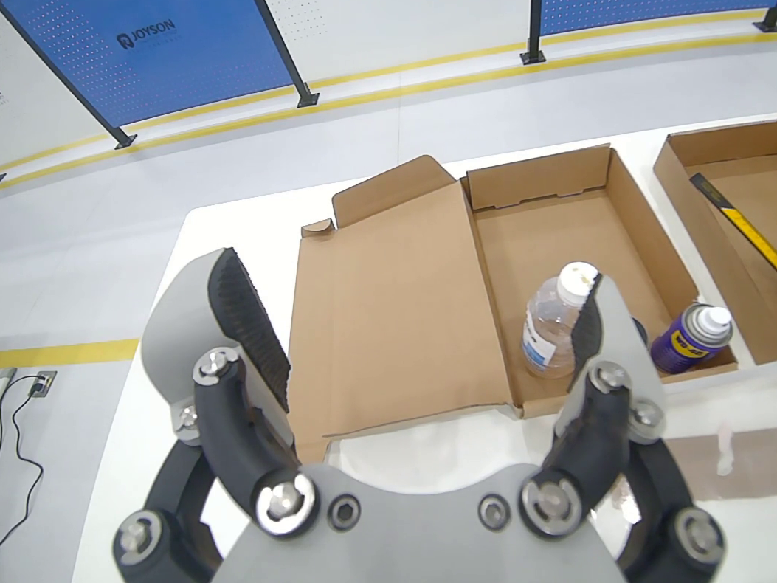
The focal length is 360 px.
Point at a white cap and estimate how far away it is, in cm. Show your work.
Position in the image: (576, 280)
Edges: (566, 304), (583, 262)
Apparent span = √((583 − 566)² + (304 − 262)²) = 45 px
Actual span ≈ 3.5 cm
Depth = focal length × actual span / apparent span = 360 × 3.5 / 45 = 28.0 cm
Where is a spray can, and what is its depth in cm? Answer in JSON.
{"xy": [701, 332], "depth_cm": 30.6}
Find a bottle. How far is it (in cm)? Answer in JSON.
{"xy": [553, 310], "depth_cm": 29.4}
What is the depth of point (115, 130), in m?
2.450
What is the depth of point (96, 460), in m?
1.204
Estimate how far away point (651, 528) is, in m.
0.073
